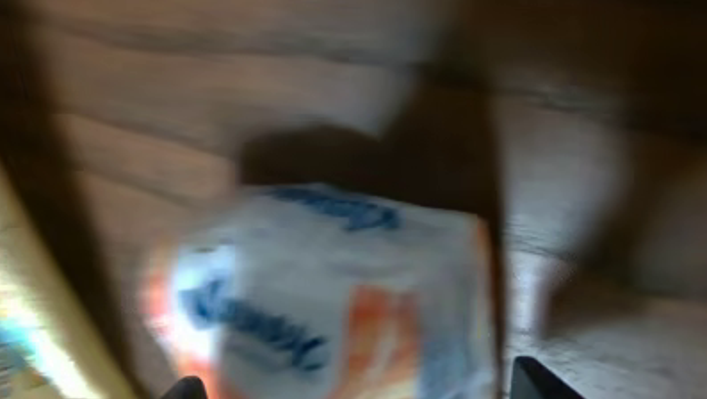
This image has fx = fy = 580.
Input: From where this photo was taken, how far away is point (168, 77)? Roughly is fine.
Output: 11 centimeters
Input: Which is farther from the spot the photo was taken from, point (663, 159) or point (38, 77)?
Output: point (38, 77)
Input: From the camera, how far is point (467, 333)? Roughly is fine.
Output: 9 centimeters
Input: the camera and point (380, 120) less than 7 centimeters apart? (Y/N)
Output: N
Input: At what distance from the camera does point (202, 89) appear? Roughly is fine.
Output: 11 centimeters
